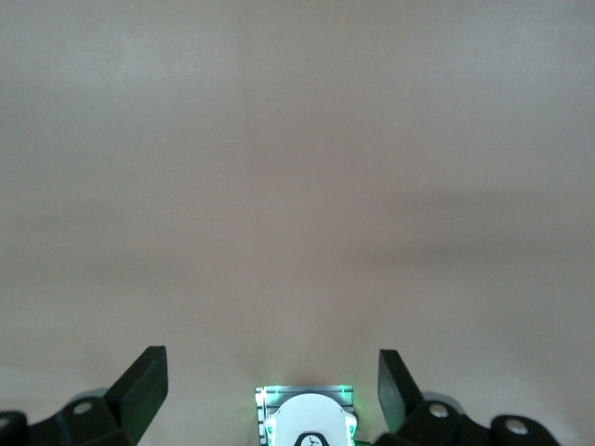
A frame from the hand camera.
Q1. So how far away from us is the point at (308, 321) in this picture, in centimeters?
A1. 67.3 centimeters, roughly.

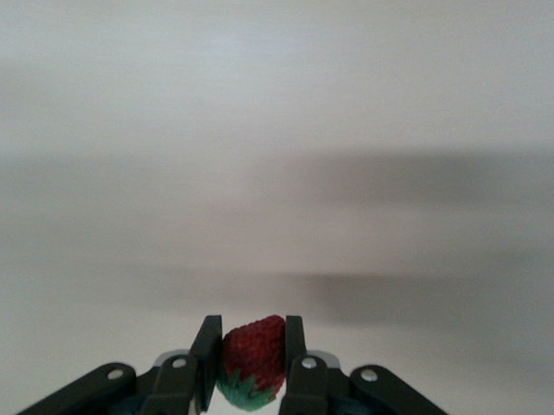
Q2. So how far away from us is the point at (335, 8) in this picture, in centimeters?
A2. 18.5 centimeters, roughly.

